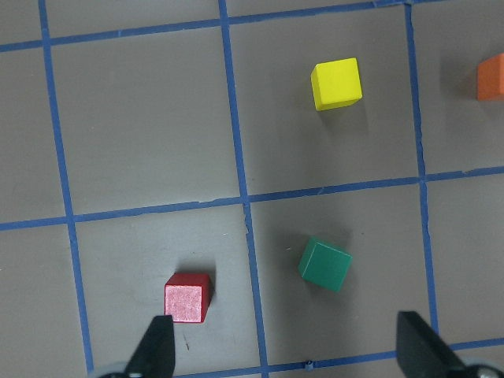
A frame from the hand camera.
Distance from the fingertips to the red block at x=187, y=293: 12.2 in.
